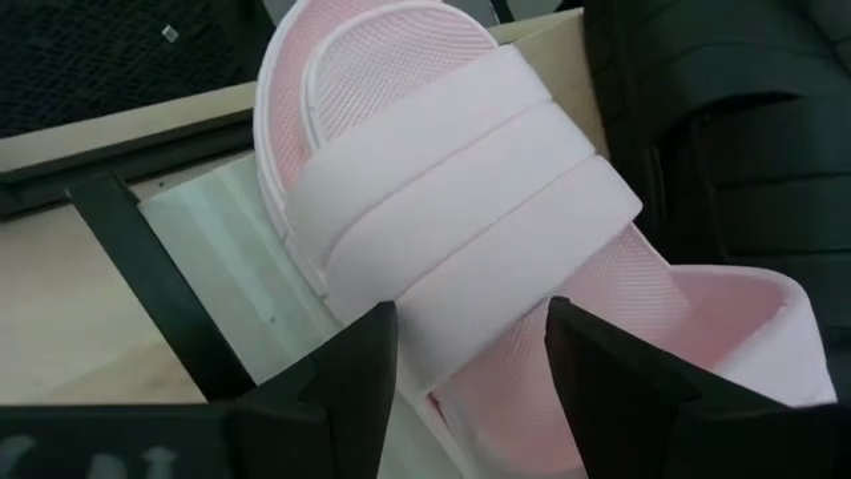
Q1. What horizontal-and-vertical displacement aligns the gripper with the pink slide? Answer in centimetres. Reply in plain English.
A1. To aim the arm at the pink slide, jog it 0.4 cm to the left and 2.4 cm up.

Q2. Would the gripper still be short of the pink slide after advancing 3 cm in the direction it points? Answer yes or no.
A2. no

